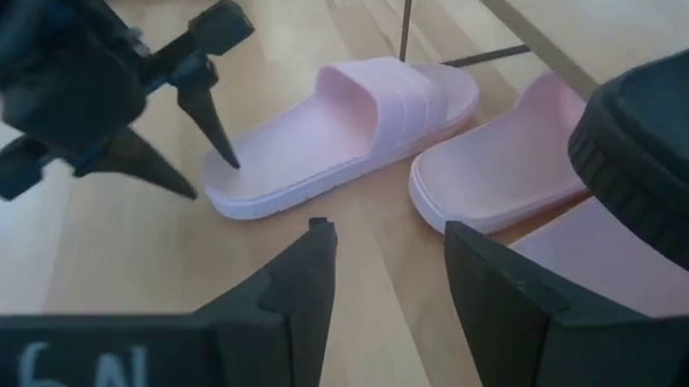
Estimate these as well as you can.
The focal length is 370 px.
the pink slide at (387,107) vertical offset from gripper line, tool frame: 6 mm up
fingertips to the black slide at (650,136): 72 mm
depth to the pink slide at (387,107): 292 mm
